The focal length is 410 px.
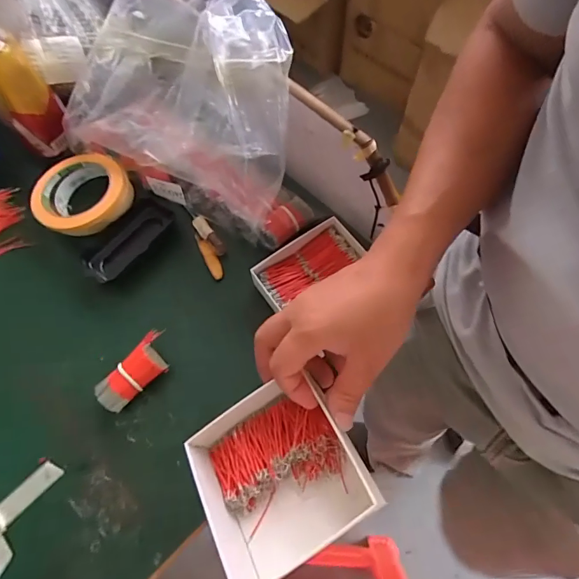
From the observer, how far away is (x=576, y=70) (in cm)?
17.5

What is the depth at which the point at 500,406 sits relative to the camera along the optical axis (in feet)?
1.302

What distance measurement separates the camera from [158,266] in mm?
462

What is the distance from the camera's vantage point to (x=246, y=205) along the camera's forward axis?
44.9 cm

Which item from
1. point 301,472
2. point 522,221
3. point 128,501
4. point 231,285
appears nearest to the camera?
point 522,221

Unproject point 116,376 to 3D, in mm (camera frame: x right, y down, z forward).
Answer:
(-164, 82, 398)

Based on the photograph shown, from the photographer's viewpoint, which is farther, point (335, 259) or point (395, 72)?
point (395, 72)

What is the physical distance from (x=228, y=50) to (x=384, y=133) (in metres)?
1.391

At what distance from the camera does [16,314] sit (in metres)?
0.453

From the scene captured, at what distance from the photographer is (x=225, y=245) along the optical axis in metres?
0.469

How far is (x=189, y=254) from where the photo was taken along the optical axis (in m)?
0.470

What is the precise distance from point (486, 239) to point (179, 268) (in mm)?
318

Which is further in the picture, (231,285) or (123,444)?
(231,285)

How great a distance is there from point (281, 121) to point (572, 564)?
0.566m

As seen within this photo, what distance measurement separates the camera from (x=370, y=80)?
142.3cm

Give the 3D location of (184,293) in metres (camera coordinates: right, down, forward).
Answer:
(-0.115, 0.004, 0.456)

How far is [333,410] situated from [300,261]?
0.613 feet

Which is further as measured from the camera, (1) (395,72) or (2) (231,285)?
(1) (395,72)

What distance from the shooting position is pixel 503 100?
296 millimetres

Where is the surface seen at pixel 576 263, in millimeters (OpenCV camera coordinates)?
(167, -16, 229)

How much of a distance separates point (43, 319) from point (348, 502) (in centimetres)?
36.8

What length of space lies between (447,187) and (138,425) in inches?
13.89

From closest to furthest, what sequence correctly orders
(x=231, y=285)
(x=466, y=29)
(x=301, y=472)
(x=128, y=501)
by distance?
1. (x=301, y=472)
2. (x=128, y=501)
3. (x=231, y=285)
4. (x=466, y=29)
